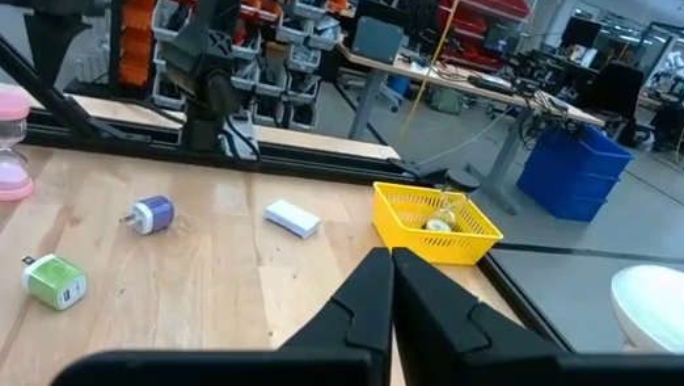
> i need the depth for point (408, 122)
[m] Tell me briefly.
Maybe 3.66 meters.
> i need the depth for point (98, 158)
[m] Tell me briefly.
Maybe 0.55 meters.
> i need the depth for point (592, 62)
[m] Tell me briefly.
Maybe 4.57 meters.
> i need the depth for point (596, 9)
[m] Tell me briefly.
Maybe 4.48 meters.
